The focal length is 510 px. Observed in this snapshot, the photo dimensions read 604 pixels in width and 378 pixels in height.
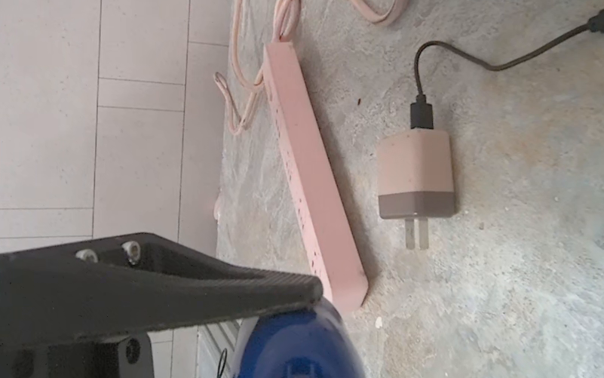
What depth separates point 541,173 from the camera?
0.229 metres

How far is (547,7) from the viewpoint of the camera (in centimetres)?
22.1

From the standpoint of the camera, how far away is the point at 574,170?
214 mm

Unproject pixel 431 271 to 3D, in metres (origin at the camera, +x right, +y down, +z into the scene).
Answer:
(0.075, 0.044, 0.303)

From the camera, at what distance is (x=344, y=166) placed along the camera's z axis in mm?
394

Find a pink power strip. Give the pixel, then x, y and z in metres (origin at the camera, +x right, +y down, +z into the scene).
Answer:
(313, 165), at (0.008, -0.017, 0.389)

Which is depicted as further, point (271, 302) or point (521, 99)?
point (521, 99)

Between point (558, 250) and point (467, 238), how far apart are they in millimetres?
56

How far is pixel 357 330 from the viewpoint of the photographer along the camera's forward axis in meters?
0.385

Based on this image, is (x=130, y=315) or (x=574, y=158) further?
(x=574, y=158)

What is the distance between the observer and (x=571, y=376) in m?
0.221

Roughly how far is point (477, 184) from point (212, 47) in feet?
1.845

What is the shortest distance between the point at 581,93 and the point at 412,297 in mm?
158

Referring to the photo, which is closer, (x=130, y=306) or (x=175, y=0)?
(x=130, y=306)

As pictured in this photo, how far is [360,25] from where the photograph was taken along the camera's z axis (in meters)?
0.369

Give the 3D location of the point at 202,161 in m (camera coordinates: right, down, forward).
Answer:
(-0.151, -0.040, 0.765)

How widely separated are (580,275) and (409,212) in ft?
0.289

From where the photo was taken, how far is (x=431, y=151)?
0.272 metres
